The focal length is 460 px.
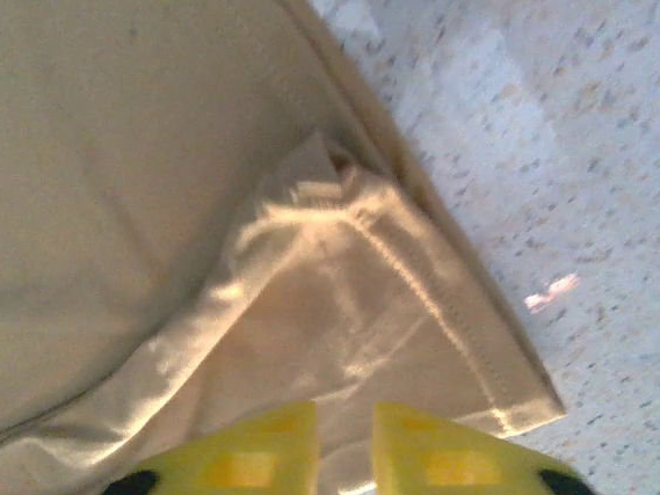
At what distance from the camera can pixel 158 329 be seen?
15.1cm

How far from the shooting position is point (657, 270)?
0.449ft

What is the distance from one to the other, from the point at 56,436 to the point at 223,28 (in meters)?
0.148

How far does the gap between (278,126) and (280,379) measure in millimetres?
78

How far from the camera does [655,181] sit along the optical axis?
0.128 m

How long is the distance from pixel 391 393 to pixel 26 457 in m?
0.138

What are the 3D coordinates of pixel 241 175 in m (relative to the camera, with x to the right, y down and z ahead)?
(-0.025, -0.021, 0.132)

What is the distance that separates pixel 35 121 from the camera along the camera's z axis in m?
0.129

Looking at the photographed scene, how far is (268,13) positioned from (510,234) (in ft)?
0.301

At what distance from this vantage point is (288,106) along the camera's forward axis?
0.125 meters

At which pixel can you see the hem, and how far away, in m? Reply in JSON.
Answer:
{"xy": [452, 329], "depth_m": 0.134}

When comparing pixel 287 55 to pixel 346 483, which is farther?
pixel 346 483

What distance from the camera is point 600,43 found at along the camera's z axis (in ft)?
0.381

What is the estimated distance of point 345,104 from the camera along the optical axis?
0.124 meters

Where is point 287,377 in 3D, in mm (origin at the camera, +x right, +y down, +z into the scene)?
(-14, 41, 144)

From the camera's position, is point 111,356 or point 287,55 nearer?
point 287,55

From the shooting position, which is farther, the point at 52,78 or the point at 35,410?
the point at 35,410

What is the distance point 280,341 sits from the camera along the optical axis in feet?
0.456
